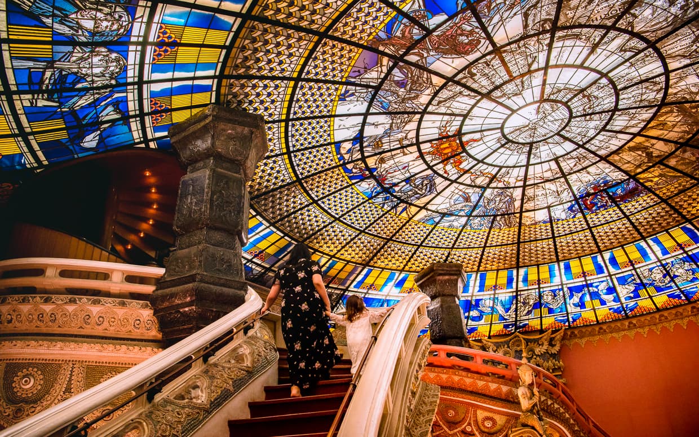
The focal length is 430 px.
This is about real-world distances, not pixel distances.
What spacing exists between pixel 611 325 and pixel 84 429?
42.3ft

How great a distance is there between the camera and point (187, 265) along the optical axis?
401 cm

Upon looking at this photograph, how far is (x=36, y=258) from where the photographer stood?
4160 mm

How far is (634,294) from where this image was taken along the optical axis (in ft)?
37.4

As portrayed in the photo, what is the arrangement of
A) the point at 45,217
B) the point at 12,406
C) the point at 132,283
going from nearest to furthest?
the point at 12,406 → the point at 132,283 → the point at 45,217

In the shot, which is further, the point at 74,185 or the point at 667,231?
the point at 667,231

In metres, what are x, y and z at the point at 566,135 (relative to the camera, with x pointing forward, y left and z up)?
(8.52, -4.29, 1.64)

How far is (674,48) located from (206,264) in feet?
24.8

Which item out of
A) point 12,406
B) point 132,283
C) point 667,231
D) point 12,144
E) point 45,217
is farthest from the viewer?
point 667,231

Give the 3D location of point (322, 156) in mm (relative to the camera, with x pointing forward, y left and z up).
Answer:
(8180, 519, 1176)

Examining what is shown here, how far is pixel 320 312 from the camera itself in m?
3.90

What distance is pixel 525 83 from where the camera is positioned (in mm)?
7328

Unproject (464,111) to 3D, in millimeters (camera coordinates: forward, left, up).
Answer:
(7801, -2076, 1938)

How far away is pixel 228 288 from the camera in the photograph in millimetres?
3998

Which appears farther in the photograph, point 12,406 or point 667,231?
point 667,231

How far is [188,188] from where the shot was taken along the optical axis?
4492 millimetres

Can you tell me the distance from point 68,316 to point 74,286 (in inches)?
14.7

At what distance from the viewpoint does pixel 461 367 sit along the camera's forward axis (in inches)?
304

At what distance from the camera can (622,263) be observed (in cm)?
1131

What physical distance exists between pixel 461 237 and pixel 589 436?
5047 millimetres

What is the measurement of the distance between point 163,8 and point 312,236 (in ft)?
19.7

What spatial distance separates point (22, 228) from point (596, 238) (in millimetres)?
12088

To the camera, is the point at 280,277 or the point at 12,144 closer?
the point at 280,277
